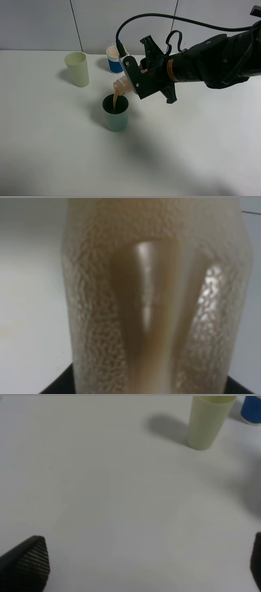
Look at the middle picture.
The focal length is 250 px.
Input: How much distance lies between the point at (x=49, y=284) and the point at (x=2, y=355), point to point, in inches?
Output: 3.0 inches
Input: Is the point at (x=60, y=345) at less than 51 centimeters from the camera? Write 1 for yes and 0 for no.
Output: 1
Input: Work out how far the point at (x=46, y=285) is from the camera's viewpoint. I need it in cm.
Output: 23.5 centimeters
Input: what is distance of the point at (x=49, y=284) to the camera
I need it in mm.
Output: 238 millimeters
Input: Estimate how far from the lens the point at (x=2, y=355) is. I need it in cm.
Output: 22.9 centimeters
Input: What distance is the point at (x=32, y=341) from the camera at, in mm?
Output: 247 millimeters
